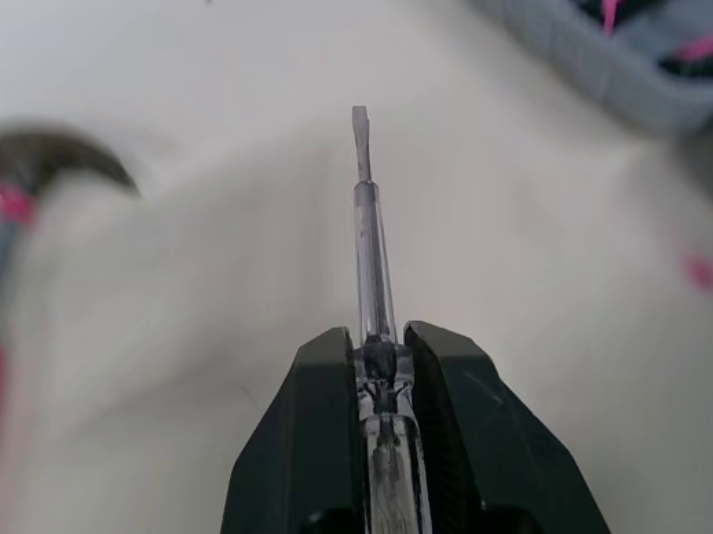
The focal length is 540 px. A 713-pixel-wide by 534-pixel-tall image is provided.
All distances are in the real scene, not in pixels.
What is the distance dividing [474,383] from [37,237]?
14.3 centimetres

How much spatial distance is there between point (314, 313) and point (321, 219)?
0.029 meters

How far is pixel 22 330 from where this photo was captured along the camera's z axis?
0.144 metres

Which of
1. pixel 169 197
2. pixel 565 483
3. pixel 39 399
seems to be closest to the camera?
pixel 565 483

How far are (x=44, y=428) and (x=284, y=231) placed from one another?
81mm

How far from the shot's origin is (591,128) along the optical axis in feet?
0.518

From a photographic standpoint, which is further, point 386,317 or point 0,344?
point 0,344

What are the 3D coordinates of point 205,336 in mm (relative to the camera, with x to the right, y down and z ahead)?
(-40, 18, 140)

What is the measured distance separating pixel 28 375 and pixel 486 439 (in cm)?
12.7

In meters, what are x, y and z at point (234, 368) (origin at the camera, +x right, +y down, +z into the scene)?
(-0.031, 0.026, 0.136)

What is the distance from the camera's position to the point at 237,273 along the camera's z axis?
14.9cm

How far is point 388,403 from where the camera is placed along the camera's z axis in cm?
8.6

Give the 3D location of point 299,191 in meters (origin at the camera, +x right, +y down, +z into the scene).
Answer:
(-0.017, -0.022, 0.160)

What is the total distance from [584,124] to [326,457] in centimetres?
13.4

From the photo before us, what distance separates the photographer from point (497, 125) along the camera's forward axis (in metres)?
0.161

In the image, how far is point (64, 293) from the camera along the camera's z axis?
14.9cm

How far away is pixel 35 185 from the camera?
0.163m

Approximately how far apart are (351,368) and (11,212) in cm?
13.4

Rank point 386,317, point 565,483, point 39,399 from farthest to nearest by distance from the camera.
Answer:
1. point 39,399
2. point 386,317
3. point 565,483

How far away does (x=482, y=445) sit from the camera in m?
0.064

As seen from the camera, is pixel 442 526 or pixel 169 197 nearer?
pixel 442 526

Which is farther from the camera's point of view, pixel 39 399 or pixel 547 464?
pixel 39 399

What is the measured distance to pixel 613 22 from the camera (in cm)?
16.4
